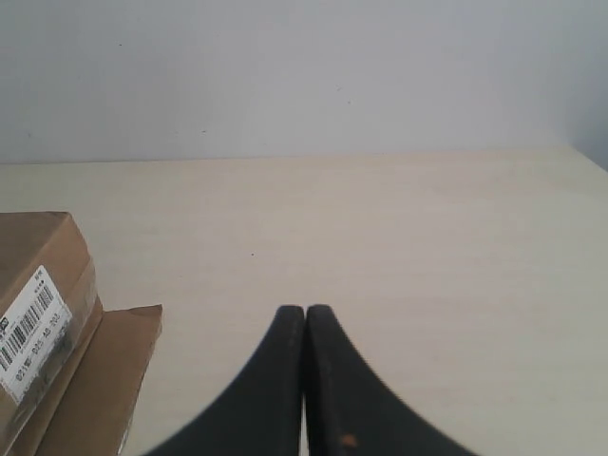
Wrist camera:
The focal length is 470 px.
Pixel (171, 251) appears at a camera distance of 48.4 centimetres.
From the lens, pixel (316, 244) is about 49.1 centimetres away.
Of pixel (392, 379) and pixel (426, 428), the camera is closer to pixel (426, 428).
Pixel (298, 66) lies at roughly 60.6 centimetres from the camera.
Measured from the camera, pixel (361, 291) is 42.8 centimetres away.
